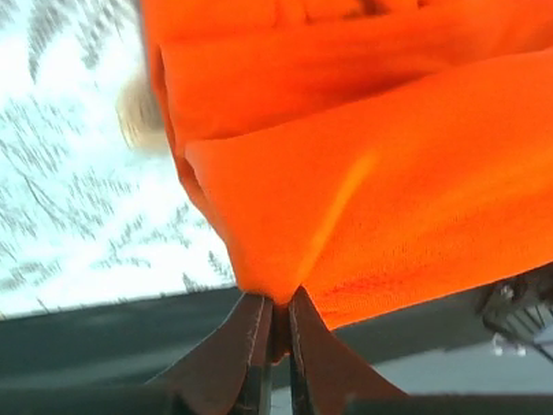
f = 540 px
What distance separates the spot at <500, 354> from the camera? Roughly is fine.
The depth is 56 cm.

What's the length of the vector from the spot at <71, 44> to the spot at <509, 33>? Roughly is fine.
It comes to 21 cm.

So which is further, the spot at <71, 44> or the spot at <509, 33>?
Probably the spot at <509, 33>.

